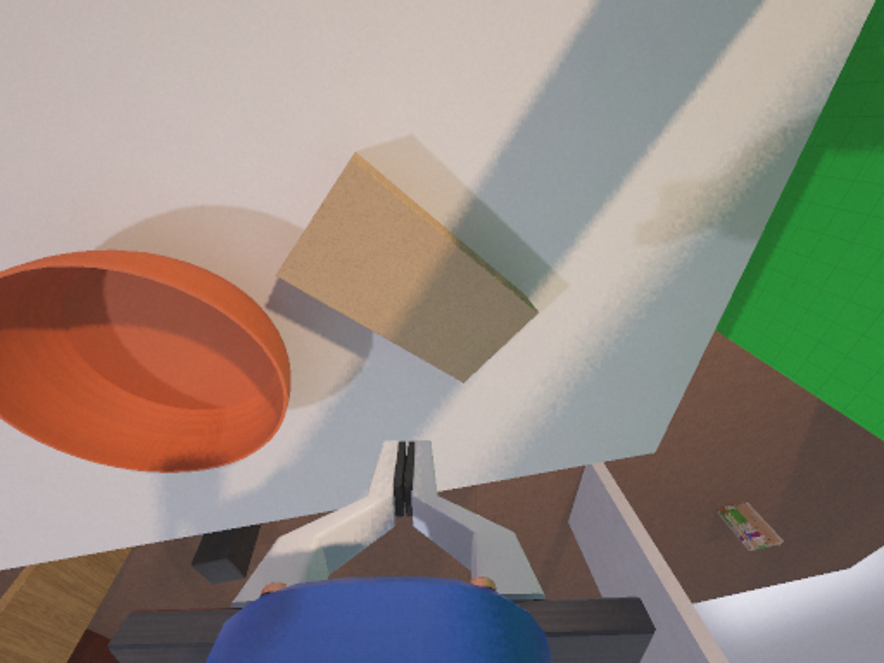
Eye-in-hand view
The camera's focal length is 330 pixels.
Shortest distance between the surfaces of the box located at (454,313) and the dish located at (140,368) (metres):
0.023
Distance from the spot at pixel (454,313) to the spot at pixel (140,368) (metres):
0.208
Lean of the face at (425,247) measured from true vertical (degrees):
90
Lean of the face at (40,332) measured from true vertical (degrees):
28
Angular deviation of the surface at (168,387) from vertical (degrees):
90
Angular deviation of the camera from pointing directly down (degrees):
35
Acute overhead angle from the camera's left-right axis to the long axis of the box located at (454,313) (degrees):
41
